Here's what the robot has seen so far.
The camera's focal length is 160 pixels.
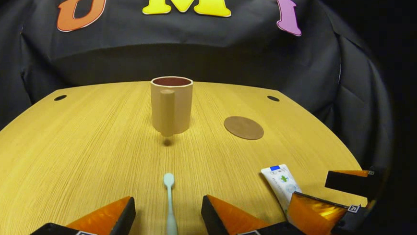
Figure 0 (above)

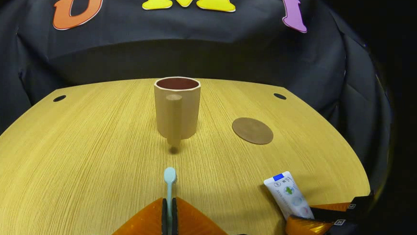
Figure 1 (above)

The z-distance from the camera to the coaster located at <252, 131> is 30.7 cm.
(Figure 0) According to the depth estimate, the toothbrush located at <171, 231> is 11.1 cm from the camera.
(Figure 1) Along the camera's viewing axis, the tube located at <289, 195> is 16.2 cm out.
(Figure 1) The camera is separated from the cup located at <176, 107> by 18.4 cm.
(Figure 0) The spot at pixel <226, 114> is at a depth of 37.0 cm.
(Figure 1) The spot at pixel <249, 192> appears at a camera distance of 18.1 cm.
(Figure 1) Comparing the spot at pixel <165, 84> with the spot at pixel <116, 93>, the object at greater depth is the spot at pixel <116, 93>.
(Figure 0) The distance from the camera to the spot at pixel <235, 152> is 25.2 cm.
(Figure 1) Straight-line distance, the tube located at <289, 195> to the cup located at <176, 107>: 19.8 cm.
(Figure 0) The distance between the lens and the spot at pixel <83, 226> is 5.1 cm.
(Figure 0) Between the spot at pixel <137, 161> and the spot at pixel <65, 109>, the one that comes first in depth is the spot at pixel <137, 161>.
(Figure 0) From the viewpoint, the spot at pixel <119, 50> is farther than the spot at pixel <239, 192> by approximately 27.8 cm.
